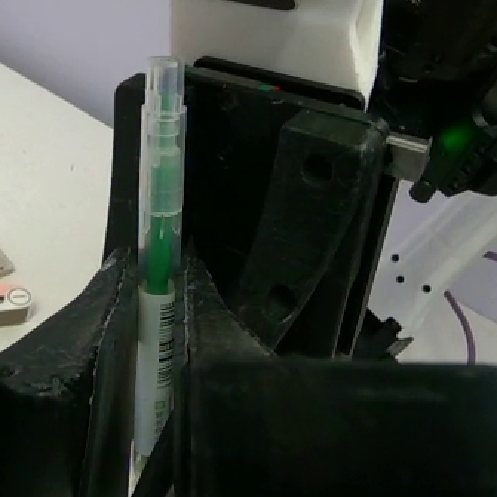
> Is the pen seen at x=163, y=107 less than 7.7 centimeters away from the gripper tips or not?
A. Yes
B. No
A
